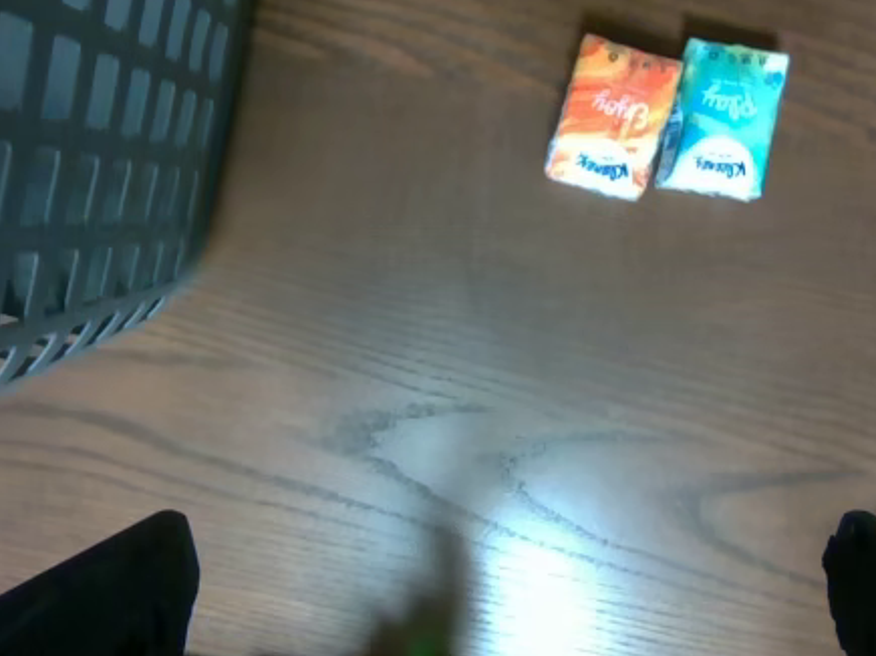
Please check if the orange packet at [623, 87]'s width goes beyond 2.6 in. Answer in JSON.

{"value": false}

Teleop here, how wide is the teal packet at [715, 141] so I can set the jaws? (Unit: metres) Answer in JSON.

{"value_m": 0.050}

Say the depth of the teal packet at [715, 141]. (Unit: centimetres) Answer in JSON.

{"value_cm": 32.6}

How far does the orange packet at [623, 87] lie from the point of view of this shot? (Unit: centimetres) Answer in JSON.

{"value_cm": 33.0}

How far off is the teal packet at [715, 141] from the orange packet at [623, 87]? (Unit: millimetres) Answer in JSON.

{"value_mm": 54}

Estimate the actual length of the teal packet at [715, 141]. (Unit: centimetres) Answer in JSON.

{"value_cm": 7.3}

